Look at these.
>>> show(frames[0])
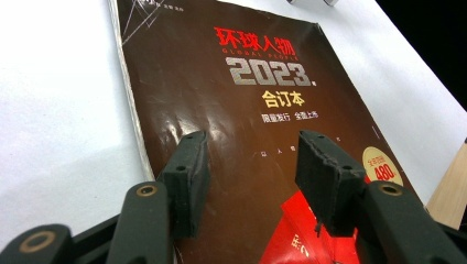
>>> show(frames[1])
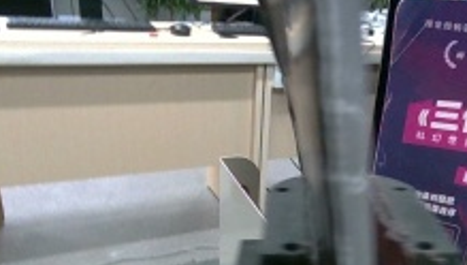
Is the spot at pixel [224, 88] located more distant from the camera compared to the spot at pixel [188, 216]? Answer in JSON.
{"result": false}
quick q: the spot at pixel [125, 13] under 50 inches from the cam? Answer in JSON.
{"result": false}
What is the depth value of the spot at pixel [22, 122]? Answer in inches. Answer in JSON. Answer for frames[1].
{"result_in": 53.7}
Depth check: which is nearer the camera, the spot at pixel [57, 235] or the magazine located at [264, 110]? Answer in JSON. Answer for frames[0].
{"result": "spot at pixel [57, 235]"}
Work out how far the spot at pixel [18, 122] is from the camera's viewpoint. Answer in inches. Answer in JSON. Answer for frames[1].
{"result_in": 53.5}
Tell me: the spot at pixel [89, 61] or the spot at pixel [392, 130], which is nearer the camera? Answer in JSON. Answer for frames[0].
{"result": "spot at pixel [89, 61]"}
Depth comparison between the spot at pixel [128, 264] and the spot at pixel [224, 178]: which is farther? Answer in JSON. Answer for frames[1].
{"result": "spot at pixel [128, 264]"}
